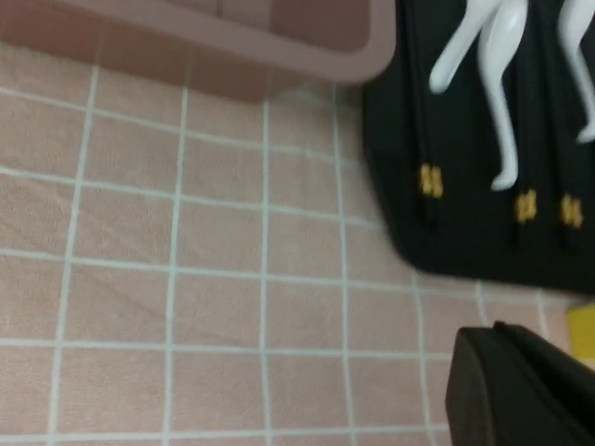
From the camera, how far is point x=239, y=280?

The distance from the camera to point x=239, y=280 is 0.279 m.

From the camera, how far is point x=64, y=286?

The distance from the camera to point x=64, y=286 is 0.246 m.

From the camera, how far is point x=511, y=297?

The distance from the camera to point x=511, y=297 is 0.346 m.

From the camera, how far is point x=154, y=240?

The distance from the camera to point x=154, y=240 is 0.268 m.

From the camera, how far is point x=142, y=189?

The distance from the camera to point x=142, y=189 is 0.273 m.

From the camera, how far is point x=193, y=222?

The distance from the camera to point x=193, y=222 is 0.278 m.

